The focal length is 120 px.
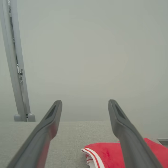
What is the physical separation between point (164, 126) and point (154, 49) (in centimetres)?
52.7

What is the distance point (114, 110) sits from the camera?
0.305 feet

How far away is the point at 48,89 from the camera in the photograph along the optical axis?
63.8cm

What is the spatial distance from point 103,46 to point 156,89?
40.9 cm

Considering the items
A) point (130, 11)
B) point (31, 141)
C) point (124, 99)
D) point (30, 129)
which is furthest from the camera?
point (124, 99)

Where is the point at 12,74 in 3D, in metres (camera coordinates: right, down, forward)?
(-0.377, -0.051, 0.602)

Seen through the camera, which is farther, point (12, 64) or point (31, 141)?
point (12, 64)

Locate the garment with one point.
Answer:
[107,154]

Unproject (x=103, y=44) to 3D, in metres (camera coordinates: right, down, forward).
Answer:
(0.100, -0.198, 0.599)

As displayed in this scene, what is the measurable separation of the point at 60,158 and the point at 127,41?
1.941 feet

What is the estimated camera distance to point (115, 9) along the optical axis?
562 mm

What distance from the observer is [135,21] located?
57.9 centimetres

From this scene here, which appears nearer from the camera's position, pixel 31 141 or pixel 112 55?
pixel 31 141

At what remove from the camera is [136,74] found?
25.43 inches

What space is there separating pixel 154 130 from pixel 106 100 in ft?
1.387

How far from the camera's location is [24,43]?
1.883 feet

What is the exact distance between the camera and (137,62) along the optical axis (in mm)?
631

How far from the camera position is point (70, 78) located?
2.069 ft
